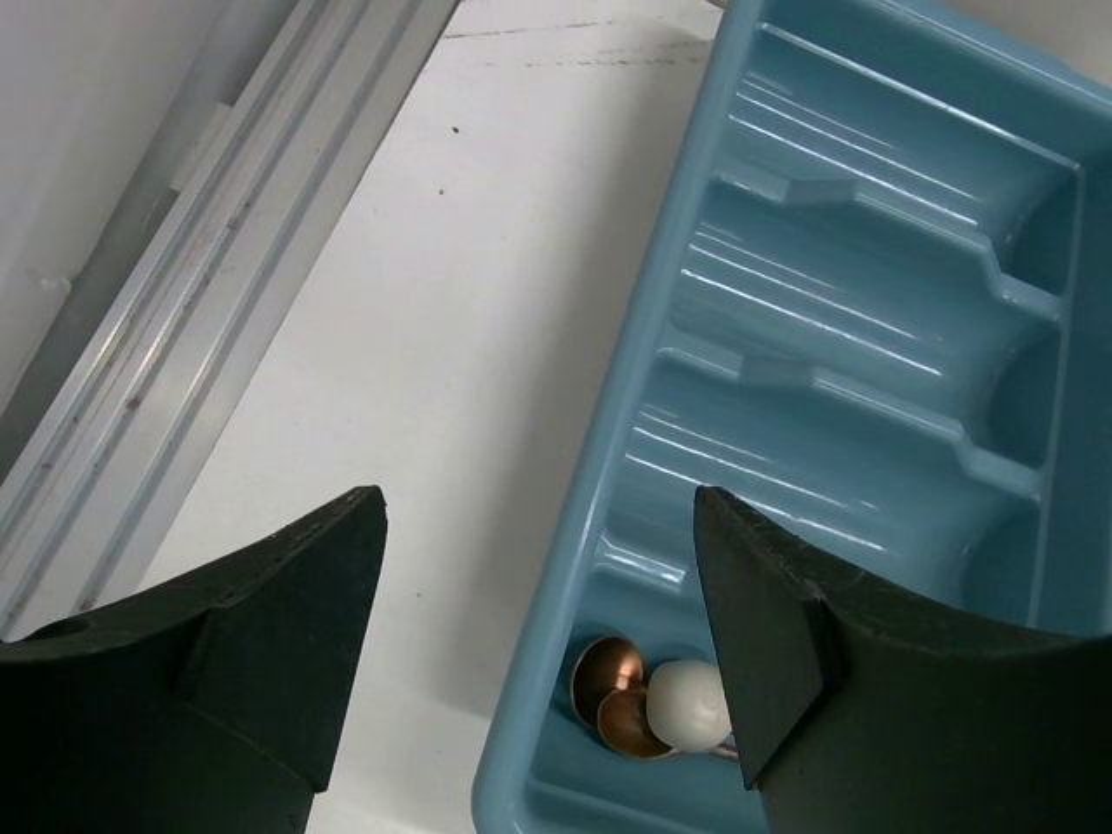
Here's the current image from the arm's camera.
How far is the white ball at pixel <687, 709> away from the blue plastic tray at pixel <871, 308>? 27.9 centimetres
